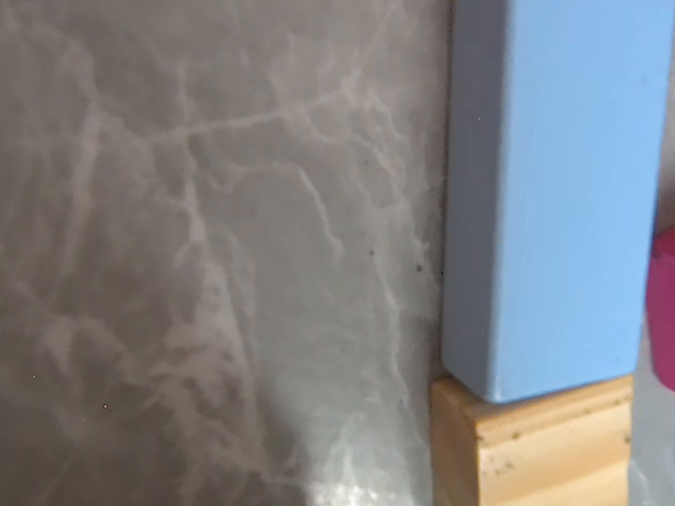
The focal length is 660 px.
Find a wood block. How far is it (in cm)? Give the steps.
Pixel: (532, 461)
Endpoints: (434, 488), (626, 486)
Apparent size = sqrt((626 - 434)^2 + (488 - 486)^2) = 192 px
Physical size: about 3.2 cm
Depth = focal length * physical size / apparent size = 660 * 3.2 / 192 = 11.0 cm
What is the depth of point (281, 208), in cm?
9.1
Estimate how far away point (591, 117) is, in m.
0.091
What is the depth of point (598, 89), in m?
0.090
